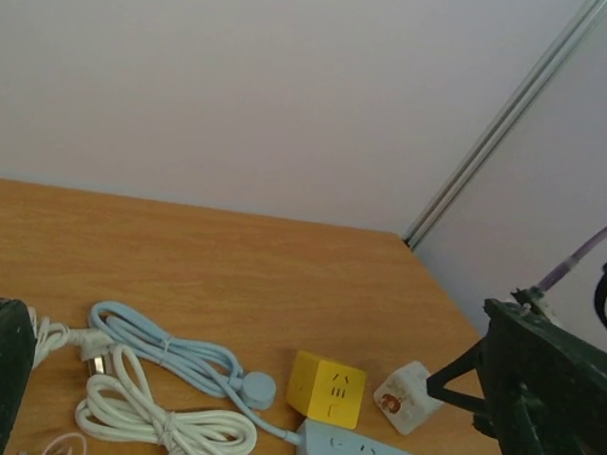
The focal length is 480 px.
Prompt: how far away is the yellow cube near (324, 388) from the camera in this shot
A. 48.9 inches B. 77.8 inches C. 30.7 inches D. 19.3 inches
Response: D.

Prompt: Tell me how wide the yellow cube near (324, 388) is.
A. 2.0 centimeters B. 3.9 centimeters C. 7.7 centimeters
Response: C.

